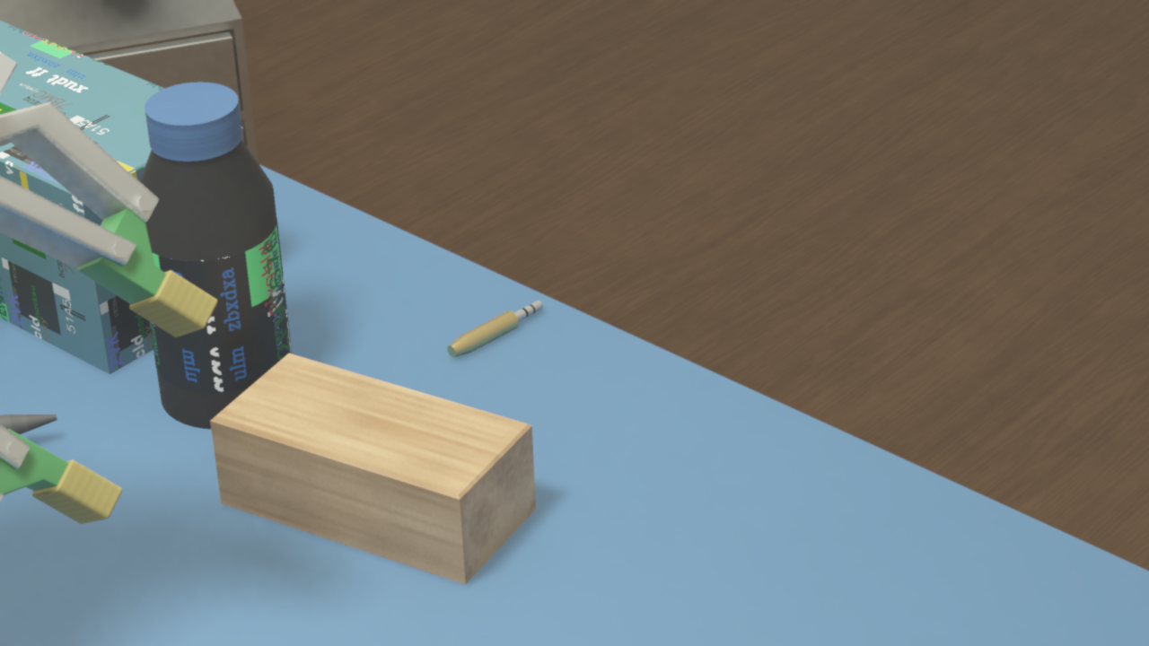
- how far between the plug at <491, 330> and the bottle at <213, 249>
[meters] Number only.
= 0.117
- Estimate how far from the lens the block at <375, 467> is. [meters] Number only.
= 0.767
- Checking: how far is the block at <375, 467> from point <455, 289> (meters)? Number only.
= 0.163
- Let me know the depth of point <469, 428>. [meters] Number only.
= 0.783
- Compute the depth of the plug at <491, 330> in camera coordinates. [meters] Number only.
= 0.884
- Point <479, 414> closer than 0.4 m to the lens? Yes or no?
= No
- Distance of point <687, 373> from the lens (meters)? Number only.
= 0.867
